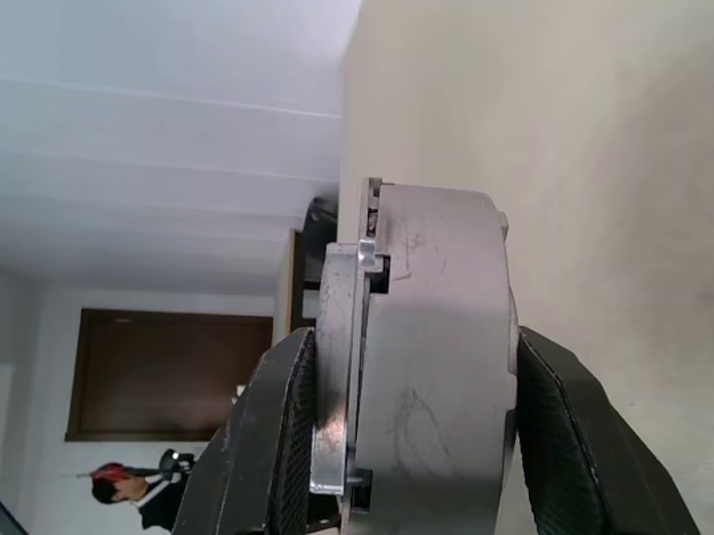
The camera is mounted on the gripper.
The grey disc lid near (336, 374) and the spot at pixel (183, 518): which one is nearer to the camera?
The spot at pixel (183, 518)

The spot at pixel (269, 433): less than 9 centimeters from camera?
Yes

I need to know if the spot at pixel (327, 427) is closer than 20 centimeters to the camera.
Yes

Answer this for the image: the spot at pixel (366, 182) closer to the camera than the spot at pixel (550, 526)?
No

Camera-to-spot at pixel (570, 402) range?
About 7.3 centimeters

Are the camera and the spot at pixel (624, 88) less than 8.1 centimeters apart?
No

The grey disc lid near (336, 374) from the spot at pixel (570, 402), distance?
About 3.8 centimeters

